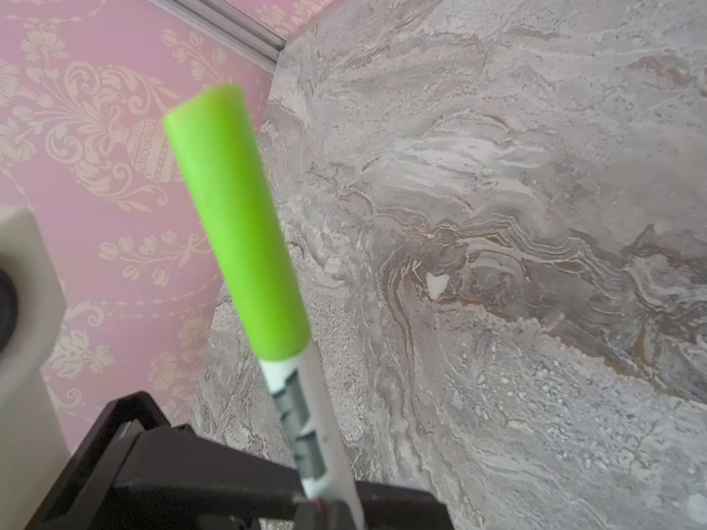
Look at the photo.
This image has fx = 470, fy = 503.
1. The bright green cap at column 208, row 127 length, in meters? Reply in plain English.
The longest side of the bright green cap at column 208, row 127 is approximately 0.040m.
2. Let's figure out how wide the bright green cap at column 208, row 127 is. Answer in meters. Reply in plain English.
The span of the bright green cap at column 208, row 127 from edge to edge is 0.011m.
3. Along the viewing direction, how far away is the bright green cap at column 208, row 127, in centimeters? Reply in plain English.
The bright green cap at column 208, row 127 lies at roughly 6.6cm from the camera.
